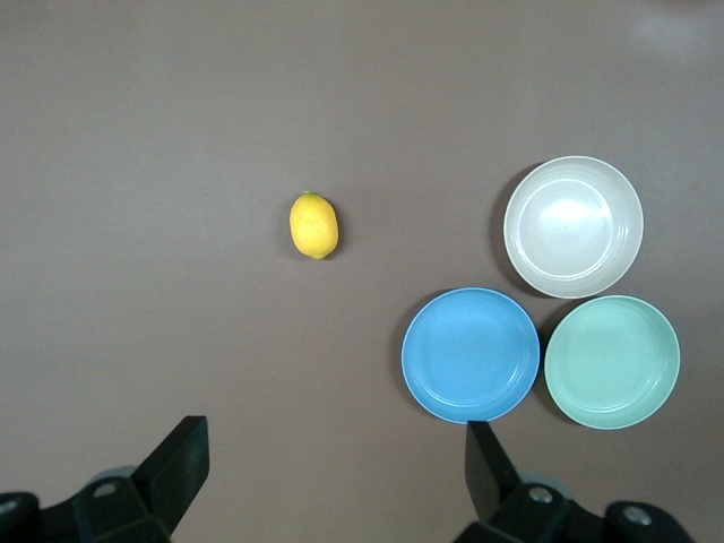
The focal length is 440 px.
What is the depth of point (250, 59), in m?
0.603
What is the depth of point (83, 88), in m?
0.602
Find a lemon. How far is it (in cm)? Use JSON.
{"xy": [312, 220], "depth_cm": 55.2}
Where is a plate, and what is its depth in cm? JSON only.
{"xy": [471, 350], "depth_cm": 63.7}
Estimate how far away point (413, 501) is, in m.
0.662
